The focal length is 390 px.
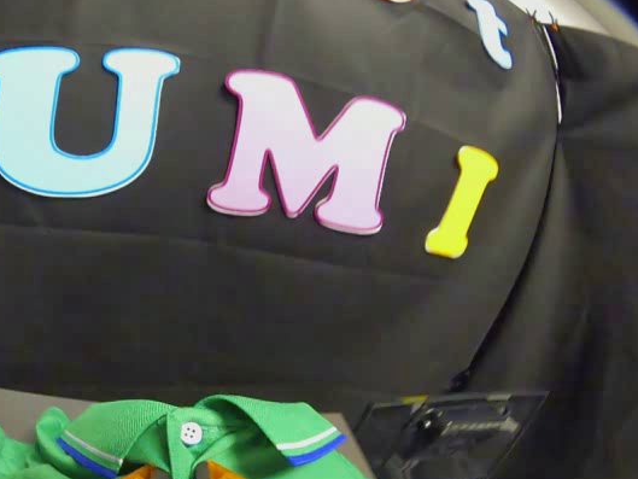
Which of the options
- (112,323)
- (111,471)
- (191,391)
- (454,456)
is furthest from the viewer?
(191,391)

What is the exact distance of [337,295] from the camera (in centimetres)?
85.1

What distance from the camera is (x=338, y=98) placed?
733 millimetres

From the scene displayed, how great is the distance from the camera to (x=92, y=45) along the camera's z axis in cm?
52.1

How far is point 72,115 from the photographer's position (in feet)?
1.78

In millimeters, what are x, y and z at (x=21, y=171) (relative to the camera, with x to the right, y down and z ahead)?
(-480, -159, 524)

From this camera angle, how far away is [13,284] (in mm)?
563

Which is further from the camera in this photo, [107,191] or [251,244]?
[251,244]

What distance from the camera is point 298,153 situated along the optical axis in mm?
730

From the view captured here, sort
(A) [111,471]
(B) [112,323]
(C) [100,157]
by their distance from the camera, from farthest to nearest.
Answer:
(B) [112,323]
(C) [100,157]
(A) [111,471]

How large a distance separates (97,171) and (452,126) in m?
0.76

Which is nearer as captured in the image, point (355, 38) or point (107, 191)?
point (107, 191)

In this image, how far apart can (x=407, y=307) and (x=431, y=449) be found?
530mm

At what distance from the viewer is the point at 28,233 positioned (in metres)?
0.56

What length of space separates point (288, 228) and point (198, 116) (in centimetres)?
29.1

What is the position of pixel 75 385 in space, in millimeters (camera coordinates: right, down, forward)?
(-503, 349, 662)

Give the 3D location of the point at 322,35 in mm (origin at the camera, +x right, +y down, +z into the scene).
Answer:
(48, -460, 687)

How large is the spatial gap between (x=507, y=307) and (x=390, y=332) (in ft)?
1.46

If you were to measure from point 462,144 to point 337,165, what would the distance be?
34.8 cm

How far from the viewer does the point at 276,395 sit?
2.863 feet

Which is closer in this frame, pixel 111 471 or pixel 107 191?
pixel 111 471

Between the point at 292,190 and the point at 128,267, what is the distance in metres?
0.35

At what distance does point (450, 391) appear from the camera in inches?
44.94
